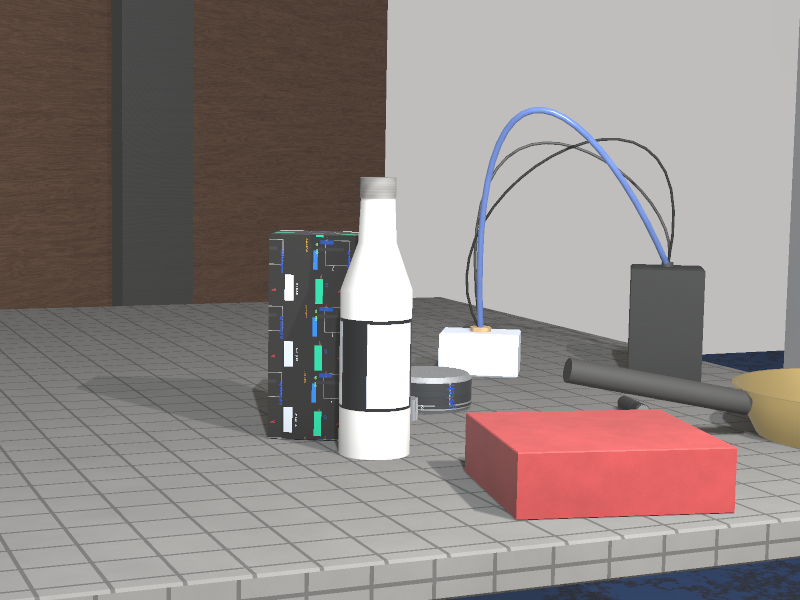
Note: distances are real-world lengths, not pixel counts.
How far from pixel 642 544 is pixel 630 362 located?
64.8 centimetres

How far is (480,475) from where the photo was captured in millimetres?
1132

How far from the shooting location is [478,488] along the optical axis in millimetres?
1128

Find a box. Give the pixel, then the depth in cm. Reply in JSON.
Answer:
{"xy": [599, 464], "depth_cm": 104.1}

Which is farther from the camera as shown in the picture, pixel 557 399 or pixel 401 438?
pixel 557 399

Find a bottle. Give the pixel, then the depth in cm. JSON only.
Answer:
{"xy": [375, 335], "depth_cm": 121.0}

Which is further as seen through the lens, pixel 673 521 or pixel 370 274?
pixel 370 274

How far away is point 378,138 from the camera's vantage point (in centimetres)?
626.1

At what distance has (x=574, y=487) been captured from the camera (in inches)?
40.92

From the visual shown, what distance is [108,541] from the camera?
0.962 meters

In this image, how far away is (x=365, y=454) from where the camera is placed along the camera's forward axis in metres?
1.221

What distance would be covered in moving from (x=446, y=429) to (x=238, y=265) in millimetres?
3992

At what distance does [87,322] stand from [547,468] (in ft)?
3.877

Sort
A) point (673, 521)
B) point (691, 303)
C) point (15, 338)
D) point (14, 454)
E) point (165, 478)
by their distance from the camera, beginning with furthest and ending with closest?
point (15, 338)
point (691, 303)
point (14, 454)
point (165, 478)
point (673, 521)

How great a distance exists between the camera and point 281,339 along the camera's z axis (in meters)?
1.288

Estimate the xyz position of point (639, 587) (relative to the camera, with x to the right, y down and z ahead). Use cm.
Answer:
(51.9, 62.3, 321.5)

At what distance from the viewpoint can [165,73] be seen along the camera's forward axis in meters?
3.665

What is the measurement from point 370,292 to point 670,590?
7.134 ft

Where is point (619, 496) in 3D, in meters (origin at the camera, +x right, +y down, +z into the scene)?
(0.155, 0.139, 1.047)
